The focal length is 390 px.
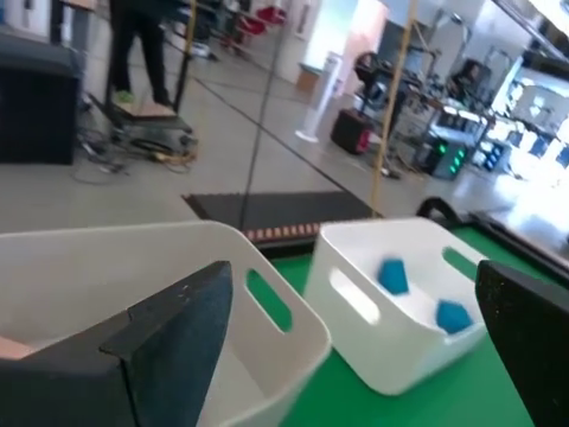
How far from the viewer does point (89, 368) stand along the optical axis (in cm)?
5.5

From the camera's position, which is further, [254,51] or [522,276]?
[254,51]

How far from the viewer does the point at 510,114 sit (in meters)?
4.521

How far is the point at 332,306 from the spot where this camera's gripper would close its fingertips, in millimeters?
231

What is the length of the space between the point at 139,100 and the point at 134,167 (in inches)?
33.46

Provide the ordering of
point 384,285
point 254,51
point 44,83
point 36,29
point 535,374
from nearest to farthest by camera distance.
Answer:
point 535,374, point 384,285, point 44,83, point 36,29, point 254,51

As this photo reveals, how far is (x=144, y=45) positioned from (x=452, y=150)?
3577 mm

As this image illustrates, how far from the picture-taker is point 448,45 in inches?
176.54

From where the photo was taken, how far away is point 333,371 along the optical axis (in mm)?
310

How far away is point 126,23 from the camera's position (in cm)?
259.1

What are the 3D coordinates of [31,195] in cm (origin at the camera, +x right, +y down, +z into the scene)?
(-113.6, -8.2, 182.8)

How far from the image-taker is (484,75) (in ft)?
15.109

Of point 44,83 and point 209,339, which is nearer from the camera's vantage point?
point 209,339

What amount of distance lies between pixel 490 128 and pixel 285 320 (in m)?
5.123

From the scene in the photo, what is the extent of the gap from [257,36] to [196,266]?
17.563 feet

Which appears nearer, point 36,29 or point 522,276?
point 522,276

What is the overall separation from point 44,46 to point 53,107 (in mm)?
382

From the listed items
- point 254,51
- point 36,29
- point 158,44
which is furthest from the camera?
point 254,51

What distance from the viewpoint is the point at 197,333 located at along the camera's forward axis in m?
0.084

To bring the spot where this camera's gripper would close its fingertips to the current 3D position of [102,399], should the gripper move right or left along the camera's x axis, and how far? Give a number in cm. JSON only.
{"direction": "left", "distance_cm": 4.5}

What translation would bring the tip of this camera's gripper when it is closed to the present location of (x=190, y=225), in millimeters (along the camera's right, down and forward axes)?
(-85, -11, 169)

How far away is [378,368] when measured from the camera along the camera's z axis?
29.7 cm

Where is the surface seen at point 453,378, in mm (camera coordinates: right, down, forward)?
(153, 150, 333)

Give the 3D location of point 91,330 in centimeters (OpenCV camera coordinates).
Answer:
(-3.4, 2.1, 7.0)

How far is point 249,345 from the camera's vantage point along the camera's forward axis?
283mm

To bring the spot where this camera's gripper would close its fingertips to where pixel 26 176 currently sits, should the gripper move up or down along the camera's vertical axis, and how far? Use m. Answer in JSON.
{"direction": "up", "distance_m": 0.199}

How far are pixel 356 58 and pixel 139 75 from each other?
264.8 centimetres
